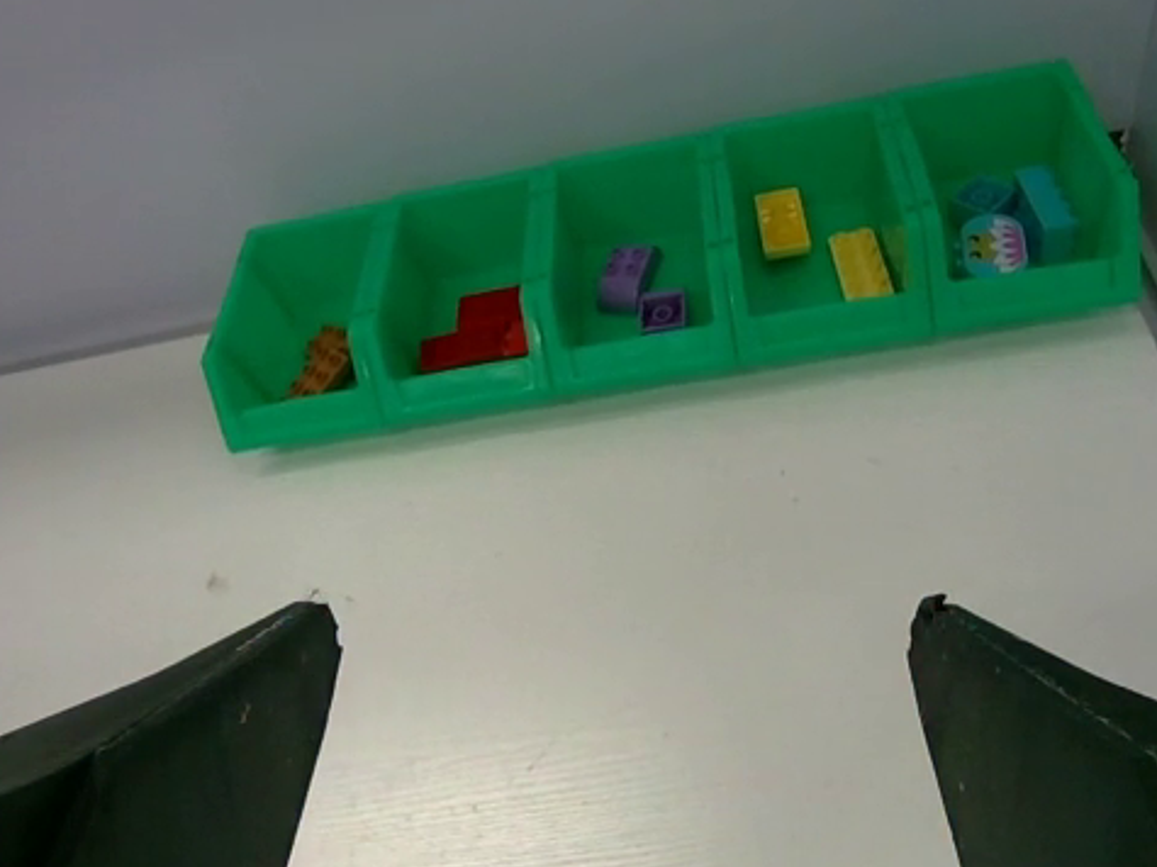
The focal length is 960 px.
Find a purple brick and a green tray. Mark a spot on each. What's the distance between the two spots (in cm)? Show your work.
Purple brick: at (629, 271), depth ~ 69.3 cm
Green tray: at (386, 271), depth ~ 66.3 cm
Difference across the image ~ 16.9 cm
Depth difference = 69.3 - 66.3 = 3.0 cm
Straight-line distance = sqrt(difference across the image**2 + depth difference**2) = sqrt(16.9**2 + 3.0**2) = 17.2 cm
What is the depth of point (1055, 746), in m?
0.097
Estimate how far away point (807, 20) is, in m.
0.639
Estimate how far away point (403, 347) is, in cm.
66.8
